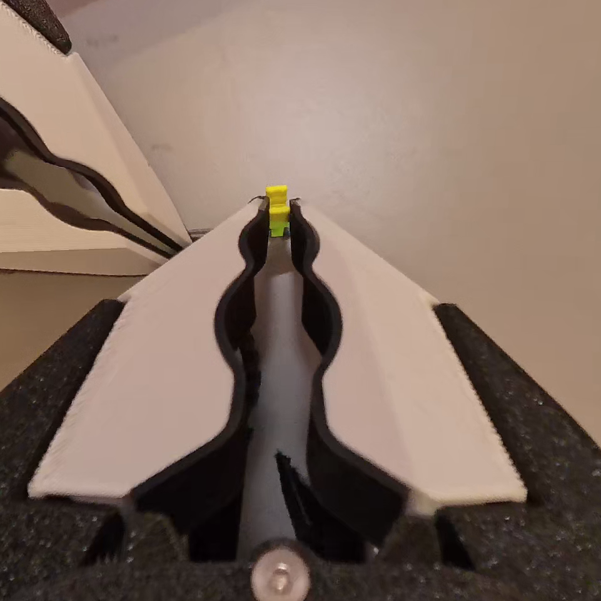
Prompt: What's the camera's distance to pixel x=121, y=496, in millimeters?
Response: About 65 mm from the camera.

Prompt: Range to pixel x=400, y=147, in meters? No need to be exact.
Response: 0.17 m from the camera.

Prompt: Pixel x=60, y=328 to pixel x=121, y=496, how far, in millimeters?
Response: They're about 112 mm apart.

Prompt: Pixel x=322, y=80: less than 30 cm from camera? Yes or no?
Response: Yes.

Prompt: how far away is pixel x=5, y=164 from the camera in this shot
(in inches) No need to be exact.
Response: I'd say 7 in.

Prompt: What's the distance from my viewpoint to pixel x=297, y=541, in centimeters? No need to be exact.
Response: I'd say 15 cm.

